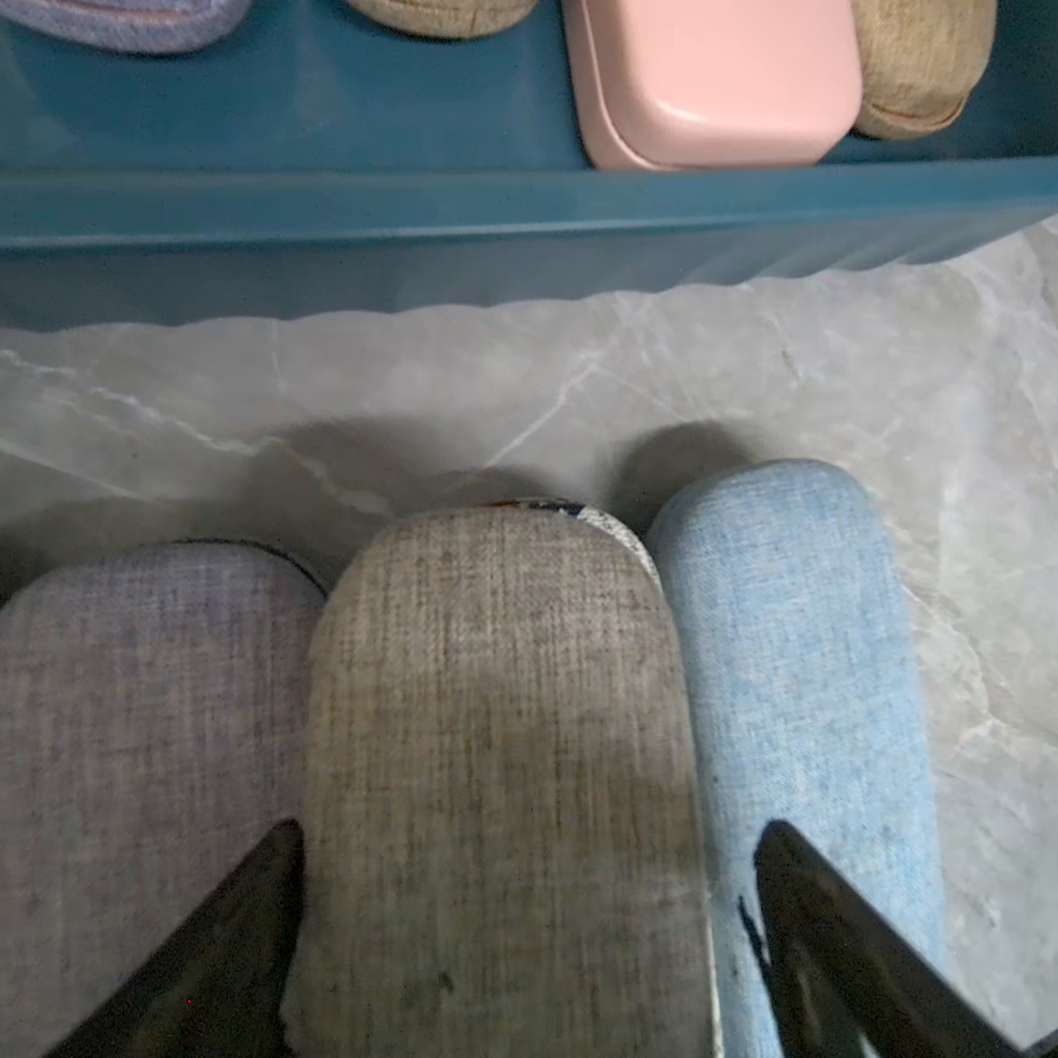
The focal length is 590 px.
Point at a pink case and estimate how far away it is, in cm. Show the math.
Location: (708, 82)
Endpoints: (573, 85), (860, 85)
Apparent size = 860 - 573 = 287 px
Physical size ≈ 7.3 cm
Depth = focal length * physical size / apparent size = 590 * 7.3 / 287 = 15.0 cm
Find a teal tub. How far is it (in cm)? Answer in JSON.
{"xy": [120, 189], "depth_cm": 6.8}
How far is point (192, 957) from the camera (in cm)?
6.8
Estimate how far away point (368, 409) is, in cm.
14.5
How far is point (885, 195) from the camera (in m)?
0.099
